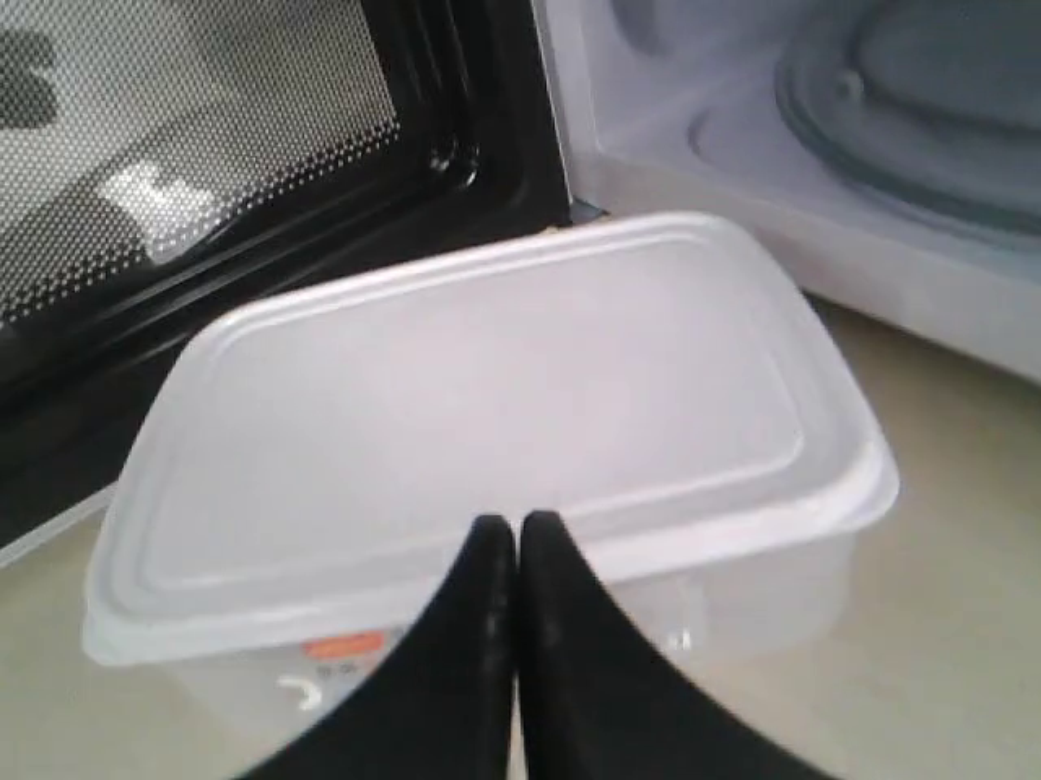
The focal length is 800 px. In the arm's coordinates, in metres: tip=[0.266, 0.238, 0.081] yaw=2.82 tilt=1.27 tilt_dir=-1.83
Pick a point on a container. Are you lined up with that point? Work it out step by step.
Container: at (635, 377)
Spot straight below the gripper: (554, 694)
Offset right in the image: about 0.024 m
Offset up in the image: about 0.077 m
Image right, in the arm's axes = (cos(yaw), sin(yaw)) = (cos(2.82), sin(2.82)) = (-0.949, 0.316)
Image up, in the arm's axes = (-sin(yaw), cos(yaw)) = (-0.316, -0.949)
Move = offset right * image right + offset up * image up = 0.024 * (-0.949, 0.316) + 0.077 * (-0.316, -0.949) = (-0.047, -0.065) m
Goal = tip + move = (0.266, 0.238) + (-0.047, -0.065) = (0.219, 0.173) m
Length of the move = sqrt((-0.047)^2 + (-0.065)^2) = 0.080 m
Lined up (within 0.02 m)? 0.080 >= 0.02, so no
